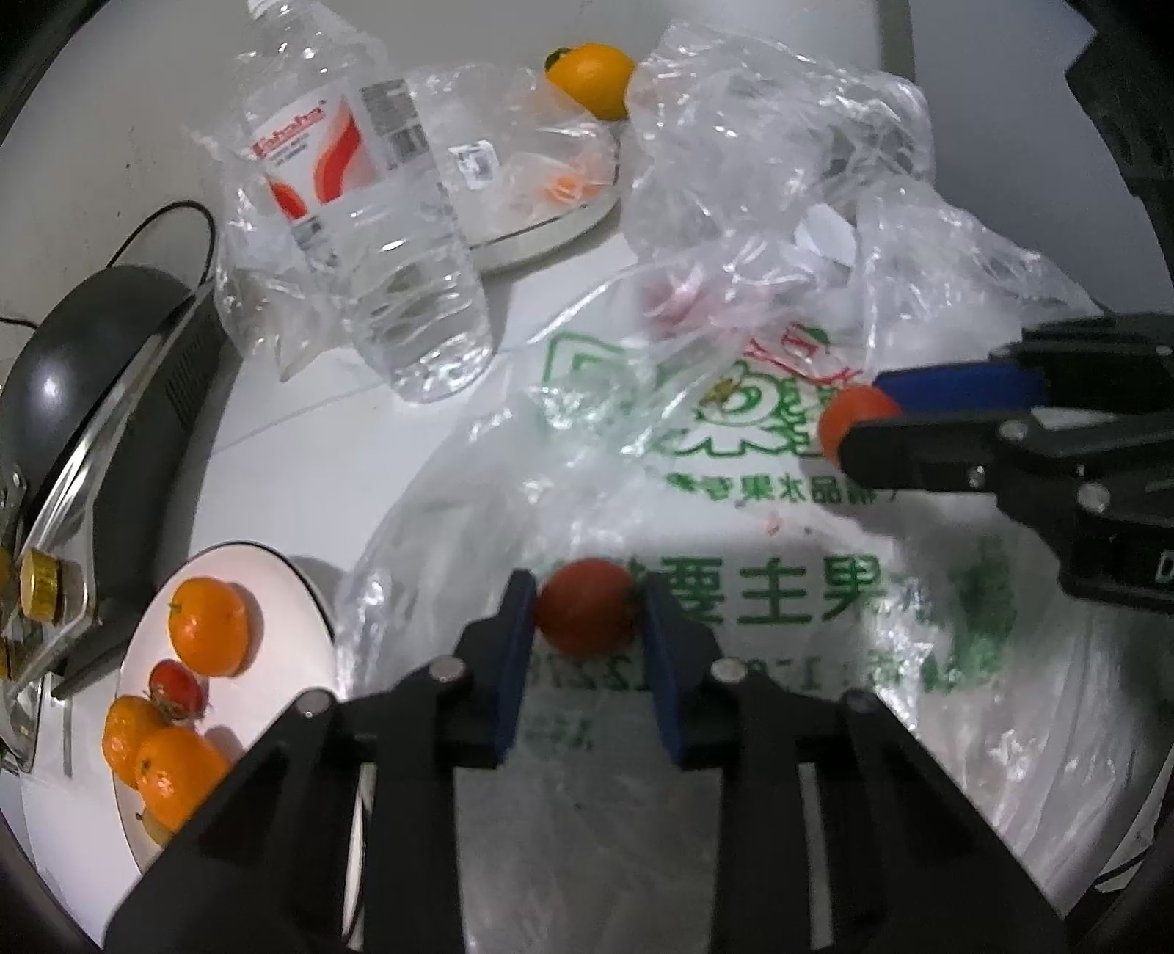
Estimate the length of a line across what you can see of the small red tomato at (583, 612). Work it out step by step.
Real span: about 2.6 cm
Edge pixels: (583, 658), (584, 559)
Span in the image = sqrt((584 - 583)^2 + (658 - 559)^2) = 99 px
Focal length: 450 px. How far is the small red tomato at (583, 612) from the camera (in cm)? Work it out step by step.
Depth = focal length * real span / span in the image = 450 * 2.6 / 99 = 11.8 cm
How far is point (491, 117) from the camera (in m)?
0.213
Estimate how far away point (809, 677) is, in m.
0.105
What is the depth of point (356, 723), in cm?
6.4
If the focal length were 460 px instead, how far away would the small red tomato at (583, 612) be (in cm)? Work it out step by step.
Depth = focal length * real span / span in the image = 460 * 2.6 / 99 = 12.1 cm
